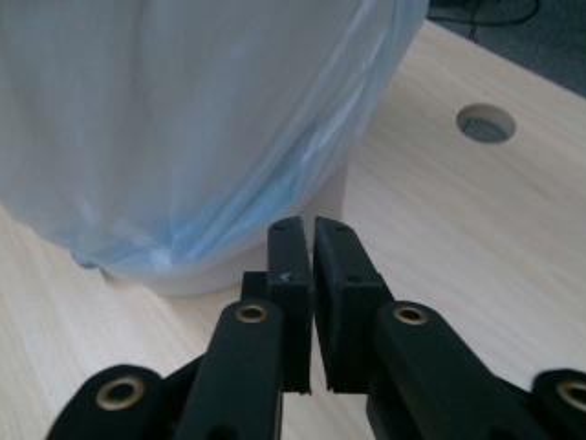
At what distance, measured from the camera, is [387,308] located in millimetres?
73

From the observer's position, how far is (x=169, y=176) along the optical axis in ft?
0.526

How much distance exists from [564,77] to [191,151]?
1.599 meters

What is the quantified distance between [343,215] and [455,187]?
9.4 centimetres

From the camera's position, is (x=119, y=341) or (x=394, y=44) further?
(x=119, y=341)

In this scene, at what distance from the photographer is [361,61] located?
0.166 m

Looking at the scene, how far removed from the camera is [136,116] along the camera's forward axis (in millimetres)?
135

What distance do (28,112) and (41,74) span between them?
0.016 metres

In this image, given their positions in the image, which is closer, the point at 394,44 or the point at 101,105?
the point at 101,105

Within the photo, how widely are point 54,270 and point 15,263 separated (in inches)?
1.47

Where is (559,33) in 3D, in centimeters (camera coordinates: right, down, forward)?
(96.2, -67.4, 149.9)

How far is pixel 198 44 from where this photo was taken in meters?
0.124

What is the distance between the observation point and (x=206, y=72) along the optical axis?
13.2 centimetres

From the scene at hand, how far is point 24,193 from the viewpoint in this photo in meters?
0.151

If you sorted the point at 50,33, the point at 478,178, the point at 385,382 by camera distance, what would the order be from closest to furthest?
the point at 385,382 → the point at 50,33 → the point at 478,178

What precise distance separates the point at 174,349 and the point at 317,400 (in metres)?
0.103

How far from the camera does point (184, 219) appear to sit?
0.583ft

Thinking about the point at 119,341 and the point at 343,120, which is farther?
the point at 119,341

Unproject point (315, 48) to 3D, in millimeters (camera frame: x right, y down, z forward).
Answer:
(8, -63, 147)

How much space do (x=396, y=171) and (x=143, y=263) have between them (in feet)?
0.747

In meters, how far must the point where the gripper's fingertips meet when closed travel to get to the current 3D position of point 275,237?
0.016

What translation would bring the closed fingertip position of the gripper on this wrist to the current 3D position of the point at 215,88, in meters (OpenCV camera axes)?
(-0.029, -0.053, 0.026)

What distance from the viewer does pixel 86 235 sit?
7.21 inches

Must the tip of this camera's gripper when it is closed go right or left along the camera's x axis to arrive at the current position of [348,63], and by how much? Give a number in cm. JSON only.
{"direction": "right", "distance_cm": 2.1}

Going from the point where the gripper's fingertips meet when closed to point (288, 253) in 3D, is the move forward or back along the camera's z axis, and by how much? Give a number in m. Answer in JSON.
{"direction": "back", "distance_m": 0.024}

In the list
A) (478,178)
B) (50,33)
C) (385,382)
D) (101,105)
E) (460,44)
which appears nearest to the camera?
(385,382)

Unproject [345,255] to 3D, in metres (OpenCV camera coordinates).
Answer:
(0.011, 0.008, 0.088)
